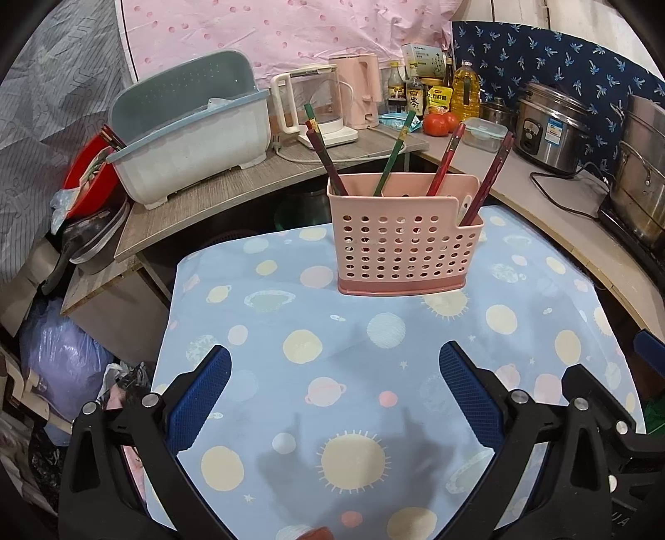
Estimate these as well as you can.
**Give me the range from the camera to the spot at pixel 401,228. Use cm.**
27.2 centimetres

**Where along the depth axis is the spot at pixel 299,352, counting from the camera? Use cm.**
29.1 centimetres

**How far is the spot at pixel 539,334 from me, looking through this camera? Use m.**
0.254 metres

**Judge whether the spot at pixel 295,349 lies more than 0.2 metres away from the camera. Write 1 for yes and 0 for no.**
1

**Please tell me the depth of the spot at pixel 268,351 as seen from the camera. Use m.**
0.295 metres

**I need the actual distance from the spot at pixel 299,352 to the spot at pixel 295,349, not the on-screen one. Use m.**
0.007 metres

